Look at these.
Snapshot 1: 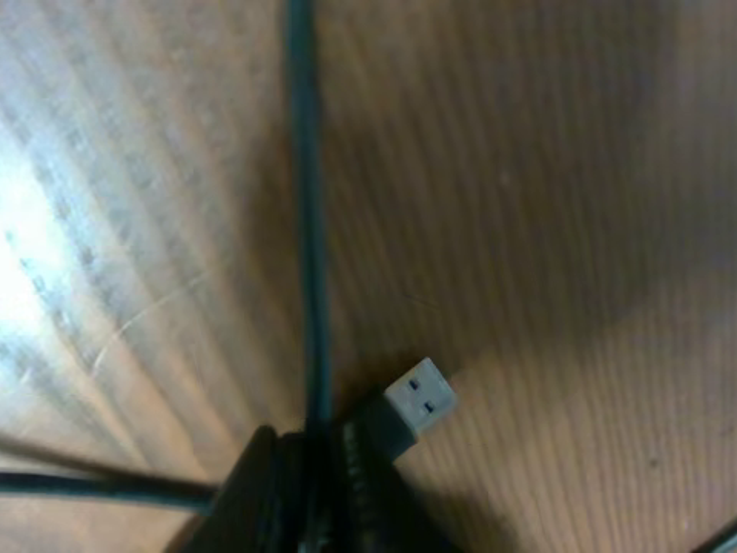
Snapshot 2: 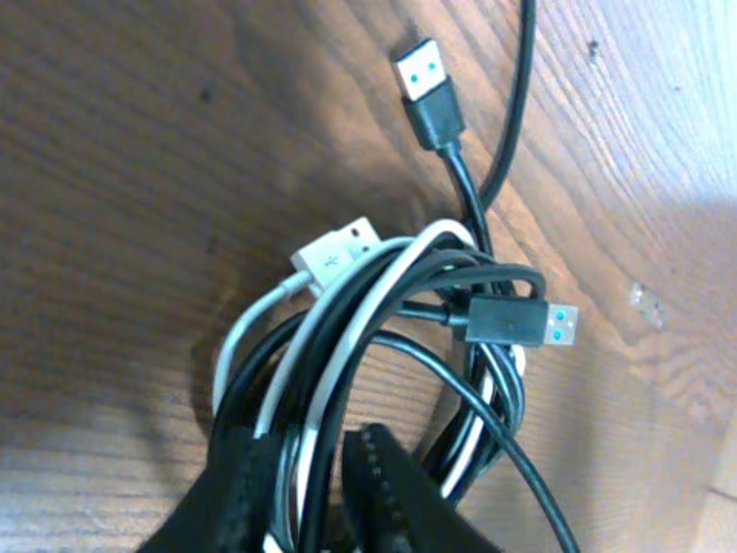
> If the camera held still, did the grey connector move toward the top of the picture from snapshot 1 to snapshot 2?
Yes.
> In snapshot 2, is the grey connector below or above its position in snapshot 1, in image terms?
Above.
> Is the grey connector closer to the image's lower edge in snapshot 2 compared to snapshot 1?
No.
